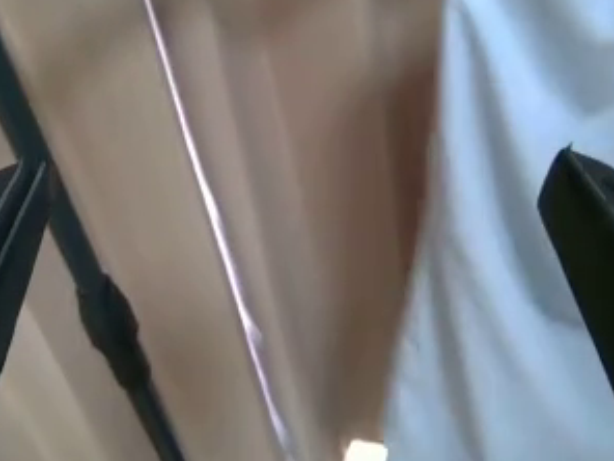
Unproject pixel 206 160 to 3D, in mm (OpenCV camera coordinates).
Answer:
(-92, -63, 606)

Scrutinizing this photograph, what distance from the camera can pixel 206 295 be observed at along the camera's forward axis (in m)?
0.70

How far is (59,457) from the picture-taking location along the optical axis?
2.487ft

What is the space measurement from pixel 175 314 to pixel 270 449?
0.30 metres

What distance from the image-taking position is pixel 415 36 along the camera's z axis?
0.65 m

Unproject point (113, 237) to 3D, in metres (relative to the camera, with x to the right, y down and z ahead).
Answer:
(-0.183, 0.006, 0.626)

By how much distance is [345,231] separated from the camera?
748 millimetres

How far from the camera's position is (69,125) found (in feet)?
1.78

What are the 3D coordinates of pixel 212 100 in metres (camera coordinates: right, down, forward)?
(-0.081, -0.111, 0.571)

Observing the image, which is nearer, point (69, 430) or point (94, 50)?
point (94, 50)

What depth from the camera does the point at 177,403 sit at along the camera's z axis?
79.4 centimetres

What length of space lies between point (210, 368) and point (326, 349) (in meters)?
0.15

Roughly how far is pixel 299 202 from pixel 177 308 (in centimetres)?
16.7

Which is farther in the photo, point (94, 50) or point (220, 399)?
point (220, 399)

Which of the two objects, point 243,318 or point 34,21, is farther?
point 243,318

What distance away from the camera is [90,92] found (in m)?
0.53

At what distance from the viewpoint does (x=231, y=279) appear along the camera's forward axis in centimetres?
69.6

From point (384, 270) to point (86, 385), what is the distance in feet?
1.17

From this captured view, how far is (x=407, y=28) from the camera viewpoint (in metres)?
0.63

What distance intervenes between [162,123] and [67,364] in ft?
0.93

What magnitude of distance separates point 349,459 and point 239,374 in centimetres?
30.8
